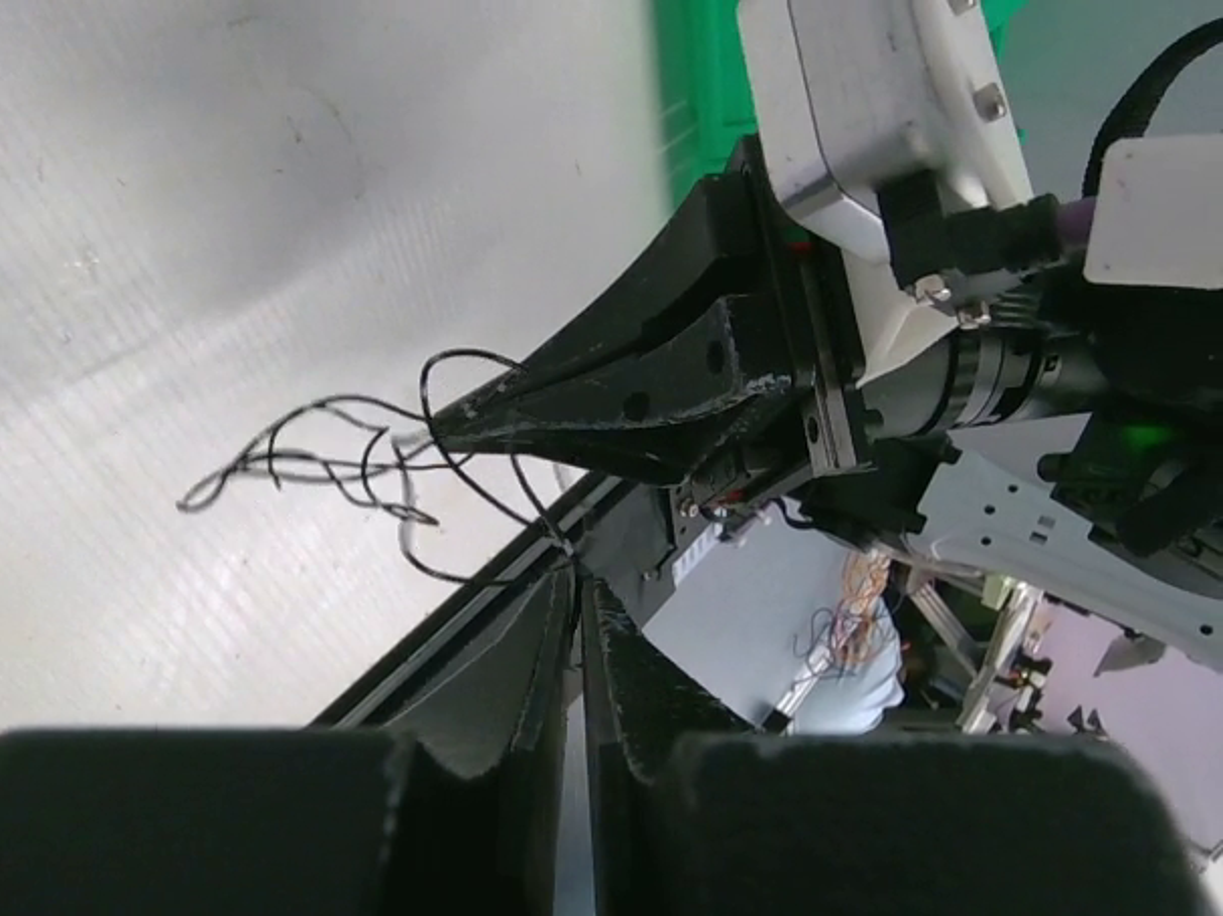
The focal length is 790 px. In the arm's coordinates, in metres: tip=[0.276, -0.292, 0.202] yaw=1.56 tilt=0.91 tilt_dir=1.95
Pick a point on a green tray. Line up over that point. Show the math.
Green tray: pixel (709, 111)
Where the gripper would land: (133, 348)
Gap right in the image ≈ 0.267 m
Gap up in the image ≈ 0.043 m
Image right, in the arm's axes = (cos(yaw), sin(yaw)) = (cos(1.56), sin(1.56)) = (0.011, 1.000)
Image up, in the arm's axes = (-sin(yaw), cos(yaw)) = (-1.000, 0.011)
Move = gap right · image right + gap up · image up = 0.267 · (0.011, 1.000) + 0.043 · (-1.000, 0.011) = (-0.040, 0.267) m
New position = tip + move = (0.276, -0.292) + (-0.040, 0.267) = (0.236, -0.025) m
Distance to move = √((-0.040)² + 0.267²) = 0.270 m
Lined up before moving (within 0.02 m)? 0.270 ≥ 0.02, so no
